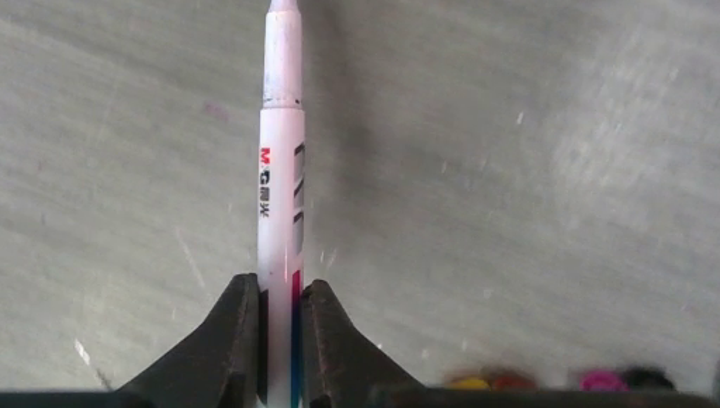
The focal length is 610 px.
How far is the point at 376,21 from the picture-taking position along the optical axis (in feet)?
0.474

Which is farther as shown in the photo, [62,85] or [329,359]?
[62,85]

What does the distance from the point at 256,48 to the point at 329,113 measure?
0.079 ft

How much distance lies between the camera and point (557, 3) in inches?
5.50

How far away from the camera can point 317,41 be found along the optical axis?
148 mm

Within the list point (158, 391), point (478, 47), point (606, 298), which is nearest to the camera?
point (158, 391)

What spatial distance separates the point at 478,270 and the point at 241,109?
77 millimetres

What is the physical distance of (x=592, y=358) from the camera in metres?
0.176

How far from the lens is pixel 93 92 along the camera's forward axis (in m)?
0.158

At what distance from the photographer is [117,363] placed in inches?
7.76

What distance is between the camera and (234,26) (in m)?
0.148

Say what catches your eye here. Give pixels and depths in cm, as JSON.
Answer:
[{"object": "uncapped pen", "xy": [277, 155], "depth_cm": 13.3}]

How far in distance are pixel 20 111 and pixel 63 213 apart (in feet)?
0.105

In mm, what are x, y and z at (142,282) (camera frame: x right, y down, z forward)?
(-68, 24, 182)

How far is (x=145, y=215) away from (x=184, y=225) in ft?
0.040

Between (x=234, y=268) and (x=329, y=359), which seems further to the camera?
(x=234, y=268)

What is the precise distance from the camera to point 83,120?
0.162 metres

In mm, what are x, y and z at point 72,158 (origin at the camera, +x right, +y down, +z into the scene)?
(-83, -13, 167)
